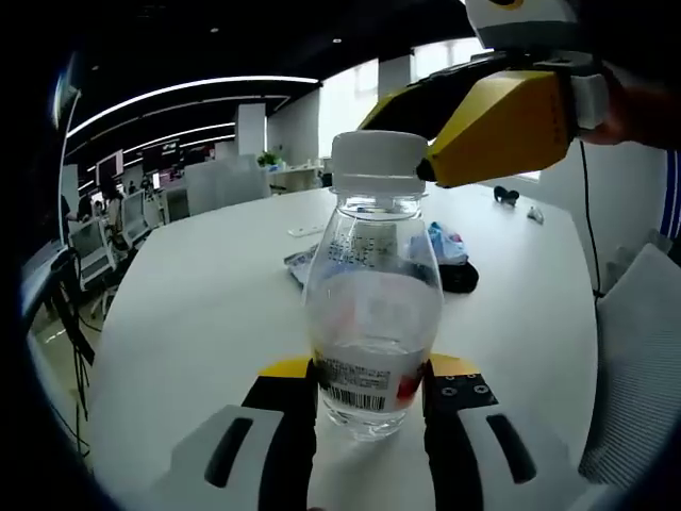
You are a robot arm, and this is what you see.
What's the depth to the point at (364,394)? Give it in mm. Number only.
85
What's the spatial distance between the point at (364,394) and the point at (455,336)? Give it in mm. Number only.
167
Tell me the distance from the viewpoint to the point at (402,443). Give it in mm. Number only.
120
